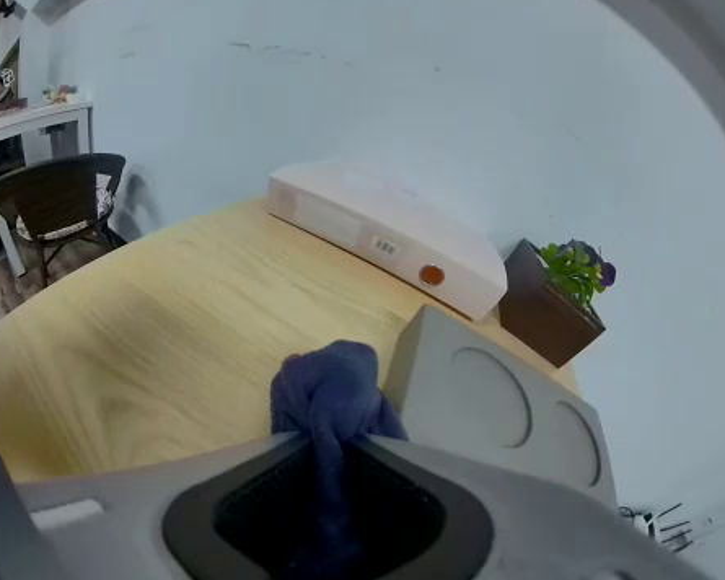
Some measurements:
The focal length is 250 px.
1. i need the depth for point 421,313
0.203 metres
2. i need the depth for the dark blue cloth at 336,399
0.096 metres
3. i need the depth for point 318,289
0.246 metres
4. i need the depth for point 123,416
0.094 metres
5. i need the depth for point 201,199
0.660 metres
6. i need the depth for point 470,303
0.295 metres
